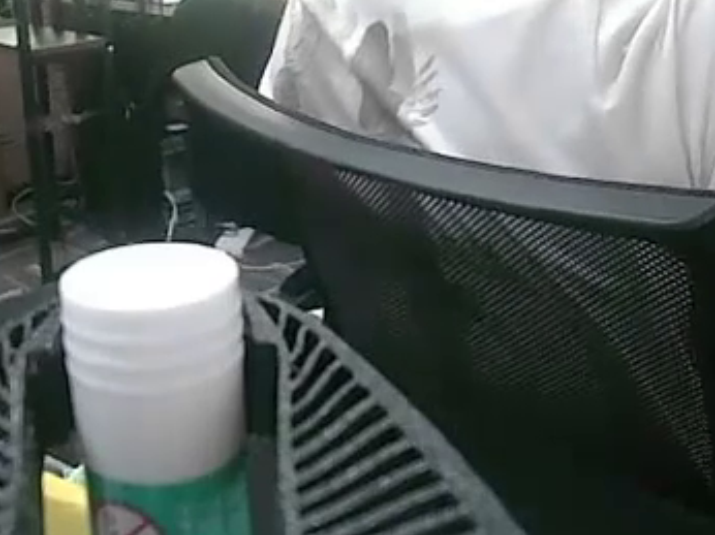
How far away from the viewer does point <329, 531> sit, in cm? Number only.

9.2

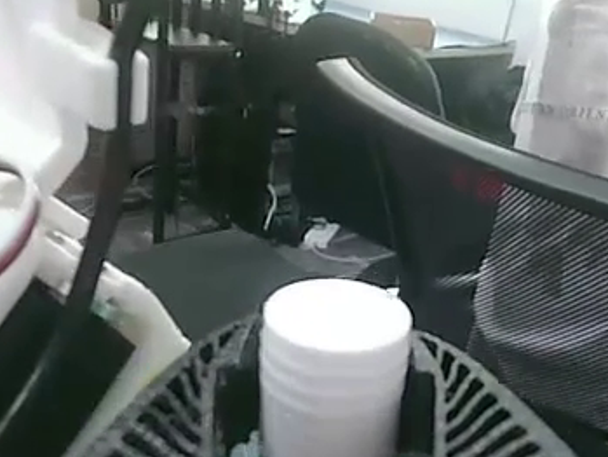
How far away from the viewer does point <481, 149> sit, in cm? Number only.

58.8

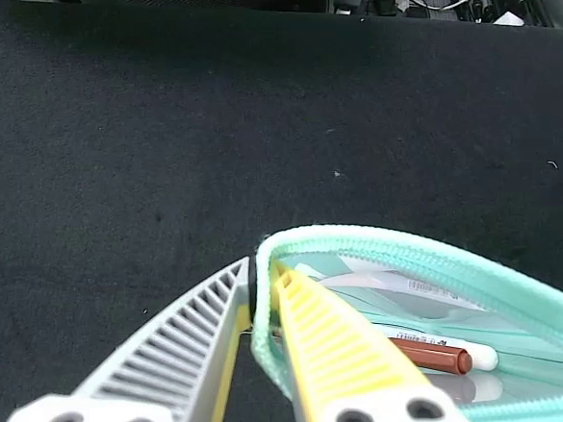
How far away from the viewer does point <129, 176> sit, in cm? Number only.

29.7

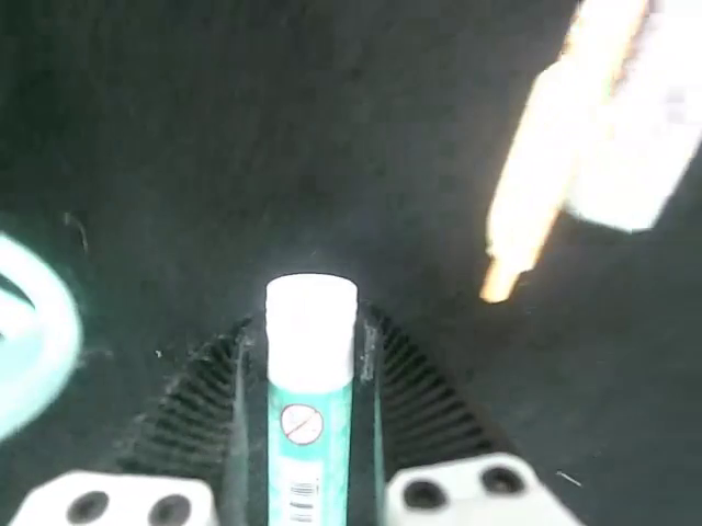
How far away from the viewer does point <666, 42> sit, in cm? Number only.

10.4

